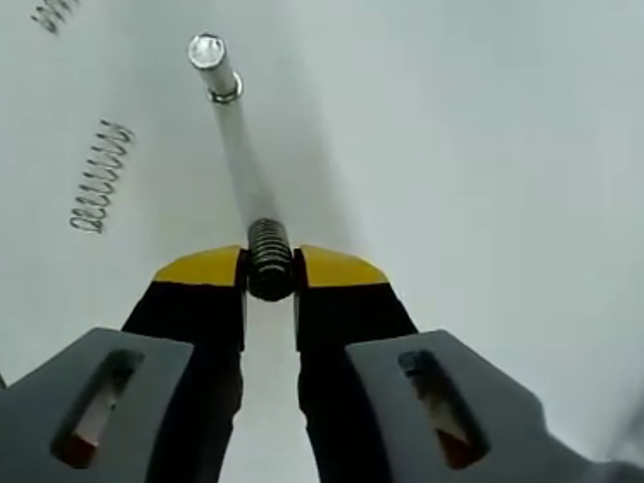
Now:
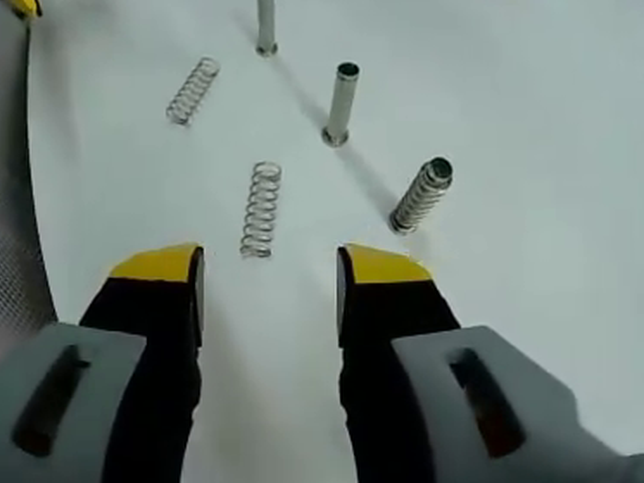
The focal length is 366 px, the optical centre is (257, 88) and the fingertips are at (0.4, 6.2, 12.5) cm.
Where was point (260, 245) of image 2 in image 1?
[94, 210]
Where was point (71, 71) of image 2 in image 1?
out of view
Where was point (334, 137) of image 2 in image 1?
[217, 93]
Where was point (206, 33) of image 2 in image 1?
out of view
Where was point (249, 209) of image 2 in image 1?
[87, 168]
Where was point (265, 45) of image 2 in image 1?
out of view
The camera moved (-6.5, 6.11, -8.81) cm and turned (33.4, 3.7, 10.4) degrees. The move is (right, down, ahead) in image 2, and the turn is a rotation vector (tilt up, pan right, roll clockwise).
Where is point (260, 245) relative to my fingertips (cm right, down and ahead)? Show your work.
In image 1: (94, 210)
Lens distortion: significant, but it mostly cancels in the depth
Without the rotation = (94, 210) rotated by (-33.4, -3.7, -10.4) degrees = (24, 630)
Parallax in y = 630 - 245 = 385 px
Pixels from centre = 630 - 88 = 542 px
Depth = (focal length * move down - pixels from centre * move ahead) / parallax = (366 * 6.11 - 542 * (-8.81)) / 385 = (2236.26 - (-4775.02)) / 385 = 7011.28 / 385 = 18.2 cm
Right of the camera ≈ 0.1 cm
Down from the camera ≈ 8.3 cm
From the fingertips = (right, down, depth) - fingertips = (0.1, 8.3, 18.2) - (0.4, 6.2, 12.5) = (-0.3, 2.1, 5.7) cm
Would closing now pinch that exact spot? no
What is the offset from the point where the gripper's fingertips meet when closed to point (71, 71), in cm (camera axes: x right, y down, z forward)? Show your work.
In image 1: out of view, so can't triangulate
Depth ≈ 27.8 cm
Right of the camera ≈ -15.6 cm
Down from the camera ≈ -1.4 cm
From the fingertips = (right, down, depth) - fingertips = (-15.6, -1.4, 27.8) - (0.4, 6.2, 12.5) = (-16.0, -7.6, 15.3) cm
Would closing now pinch that exact spot? no
